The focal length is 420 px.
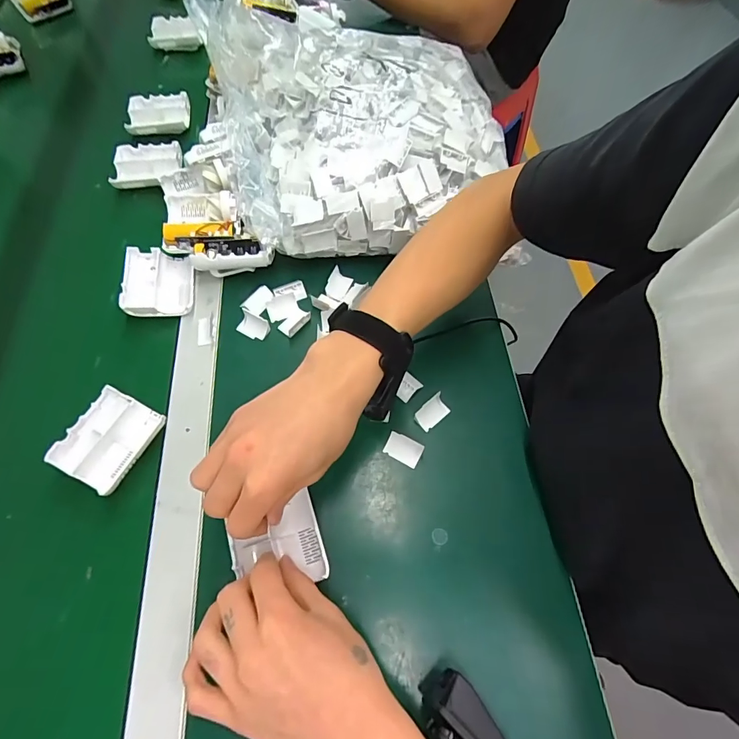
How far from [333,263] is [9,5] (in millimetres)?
780

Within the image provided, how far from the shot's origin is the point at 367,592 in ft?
1.096

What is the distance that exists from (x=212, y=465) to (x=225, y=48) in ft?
1.568

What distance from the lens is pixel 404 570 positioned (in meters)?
0.343

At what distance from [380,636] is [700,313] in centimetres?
30.0

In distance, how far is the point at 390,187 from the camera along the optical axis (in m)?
0.418

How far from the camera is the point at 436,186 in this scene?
1.442 ft

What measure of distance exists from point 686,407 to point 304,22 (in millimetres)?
698

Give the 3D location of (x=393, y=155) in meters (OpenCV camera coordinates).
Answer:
(0.024, -0.214, 0.421)

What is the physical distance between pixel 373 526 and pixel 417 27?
771 mm

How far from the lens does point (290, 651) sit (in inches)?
9.50

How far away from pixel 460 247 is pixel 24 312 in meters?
0.516

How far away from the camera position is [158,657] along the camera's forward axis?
12.18 inches

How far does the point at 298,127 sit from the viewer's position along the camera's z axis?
1.629ft

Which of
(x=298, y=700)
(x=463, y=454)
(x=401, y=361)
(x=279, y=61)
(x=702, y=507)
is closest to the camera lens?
(x=702, y=507)

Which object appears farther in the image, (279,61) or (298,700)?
(279,61)

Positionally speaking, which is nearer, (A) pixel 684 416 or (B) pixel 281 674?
(A) pixel 684 416

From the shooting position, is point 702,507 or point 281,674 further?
point 281,674

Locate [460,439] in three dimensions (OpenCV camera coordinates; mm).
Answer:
(85, 65, 392)

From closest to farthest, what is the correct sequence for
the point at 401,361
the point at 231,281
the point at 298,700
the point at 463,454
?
1. the point at 298,700
2. the point at 401,361
3. the point at 463,454
4. the point at 231,281

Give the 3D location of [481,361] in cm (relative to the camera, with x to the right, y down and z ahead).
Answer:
(11.1, -0.8, 41.8)

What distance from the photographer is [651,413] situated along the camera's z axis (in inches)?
9.22

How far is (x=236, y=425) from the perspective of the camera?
29.4 cm
